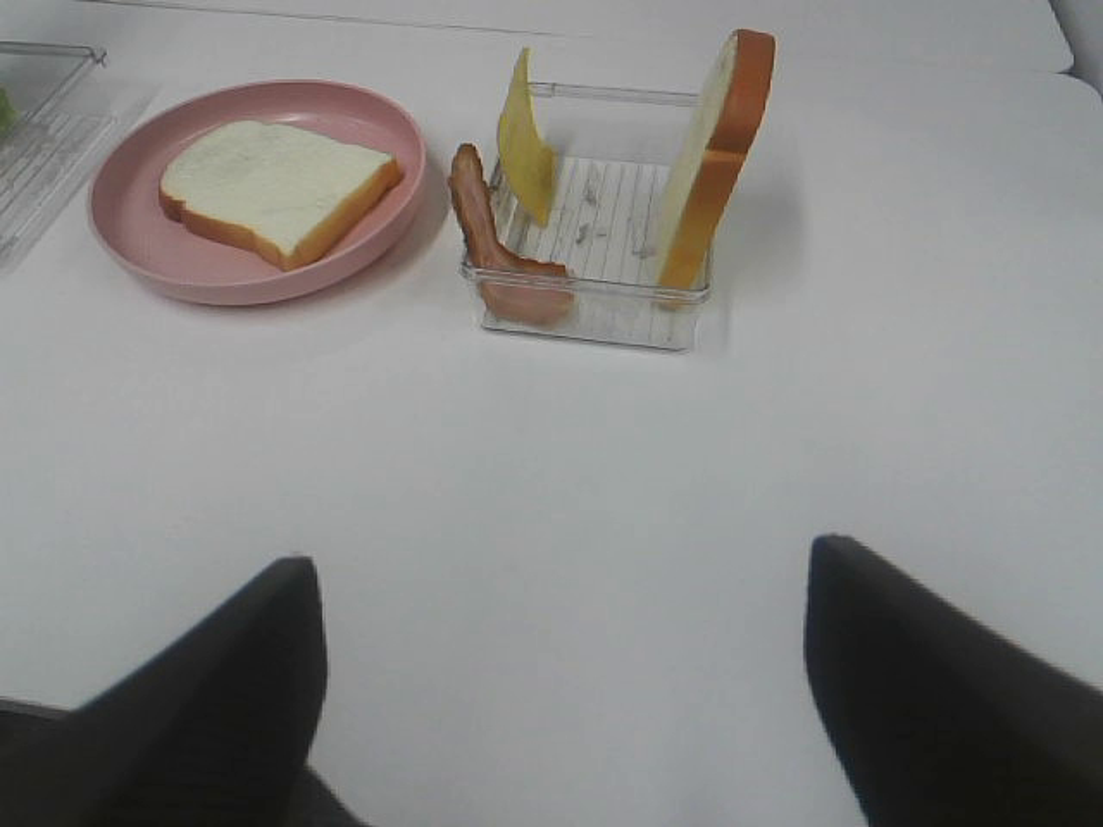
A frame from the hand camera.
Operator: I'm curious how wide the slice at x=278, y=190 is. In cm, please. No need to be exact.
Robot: I'd put it at 12 centimetres.
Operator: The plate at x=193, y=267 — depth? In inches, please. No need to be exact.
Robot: Roughly 20 inches from the viewpoint.
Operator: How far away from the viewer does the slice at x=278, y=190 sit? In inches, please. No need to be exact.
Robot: 21 inches.
